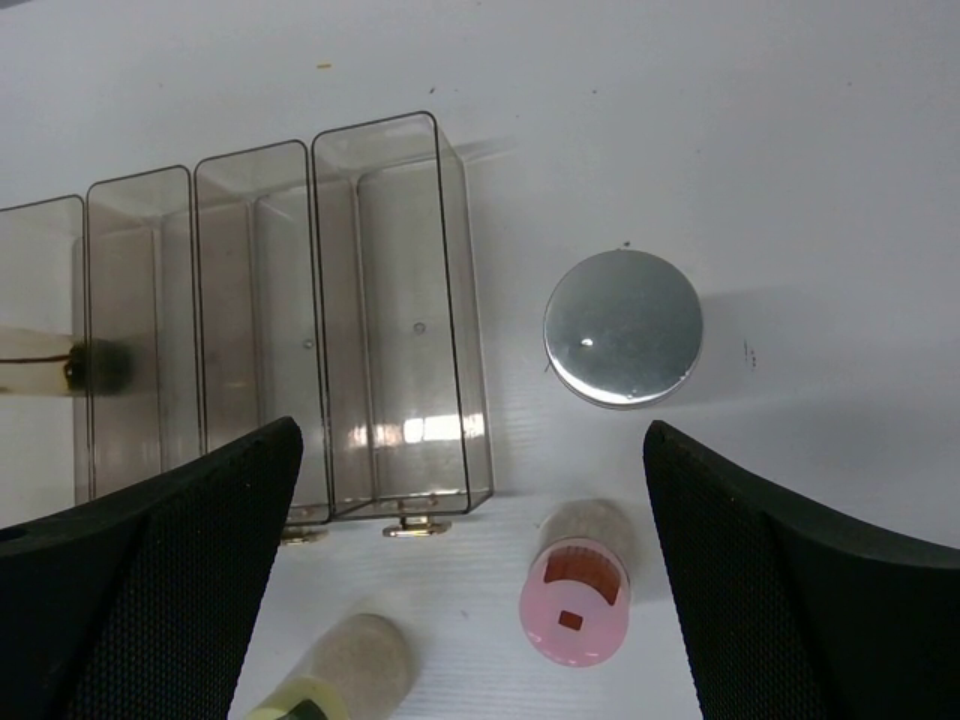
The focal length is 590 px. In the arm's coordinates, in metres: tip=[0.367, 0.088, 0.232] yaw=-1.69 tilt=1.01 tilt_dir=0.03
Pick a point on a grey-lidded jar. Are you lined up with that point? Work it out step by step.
Grey-lidded jar: pixel (623, 324)
Spot straight below the gripper: (569, 429)
Error right in the picture ~ 0.038 m
Error up in the picture ~ 0.039 m
Picture right, in the arm's axes = (cos(yaw), sin(yaw)) = (cos(-1.69), sin(-1.69)) = (-0.119, -0.993)
Picture up, in the arm's axes = (-sin(yaw), cos(yaw)) = (0.993, -0.119)
Move = error right * picture right + error up * picture up = 0.038 * (-0.119, -0.993) + 0.039 * (0.993, -0.119) = (0.034, -0.042) m
Goal = tip + move = (0.367, 0.088) + (0.034, -0.042) = (0.401, 0.046) m
Distance to move = sqrt(0.034**2 + (-0.042)**2) = 0.054 m
Lined up (within 0.02 m)? 0.054 >= 0.02, so no
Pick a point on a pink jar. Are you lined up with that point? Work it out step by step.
Pink jar: pixel (573, 603)
Spot straight below the gripper: (569, 429)
Error right in the picture ~ 0.014 m
Error up in the picture ~ -0.072 m
Picture right, in the arm's axes = (cos(yaw), sin(yaw)) = (cos(-1.69), sin(-1.69)) = (-0.119, -0.993)
Picture up, in the arm's axes = (-sin(yaw), cos(yaw)) = (0.993, -0.119)
Move = error right * picture right + error up * picture up = 0.014 * (-0.119, -0.993) + (-0.072) * (0.993, -0.119) = (-0.073, -0.005) m
Goal = tip + move = (0.367, 0.088) + (-0.073, -0.005) = (0.294, 0.083) m
Distance to move = sqrt((-0.073)**2 + (-0.005)**2) = 0.073 m
Lined up (within 0.02 m)? 0.073 >= 0.02, so no
